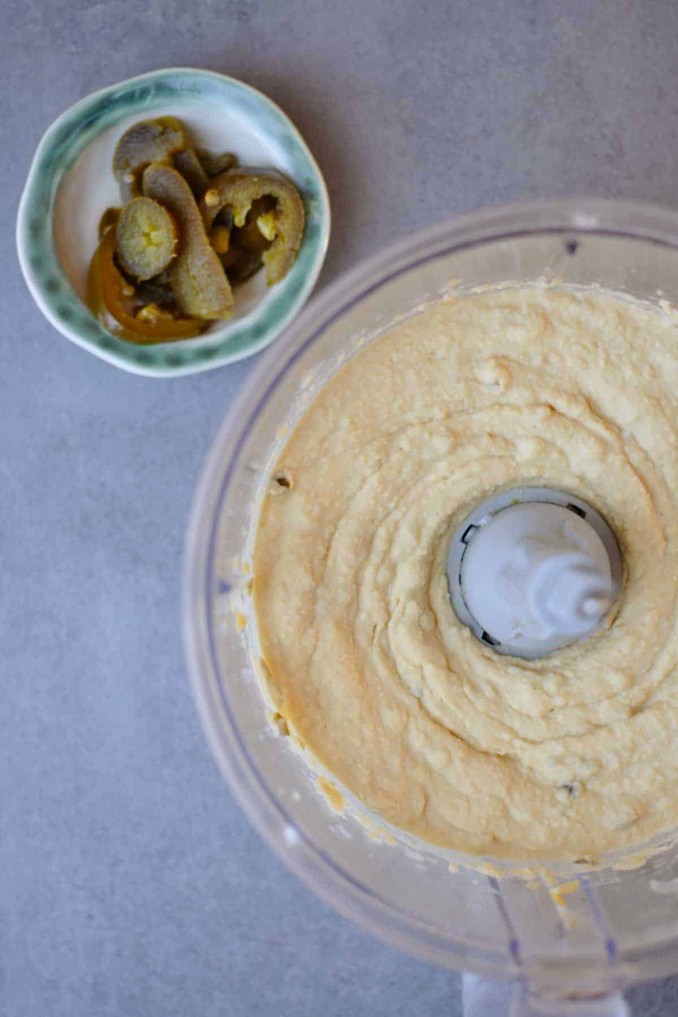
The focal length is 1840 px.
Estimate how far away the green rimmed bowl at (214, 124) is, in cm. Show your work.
Edges: (15, 222), (331, 222)
Real span ≈ 9.7 cm
Span in the image = 331 - 15 = 316 px
Distance = focal length × real span / span in the image = 1840 × 9.7 / 316 = 56.5 cm
